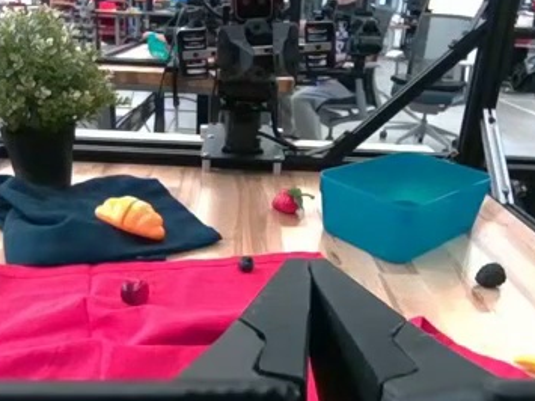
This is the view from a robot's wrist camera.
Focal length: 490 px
Which way do we move the red cloth located at (6, 323) to line it up with the gripper, right or left in the photo?
right
Direction check: does moving the red cloth located at (6, 323) to the tiny dark ball located at (489, 278) mean going left or right in the image?
right
Gripper should avoid the red cloth located at (6, 323). Up or down in the image?
up
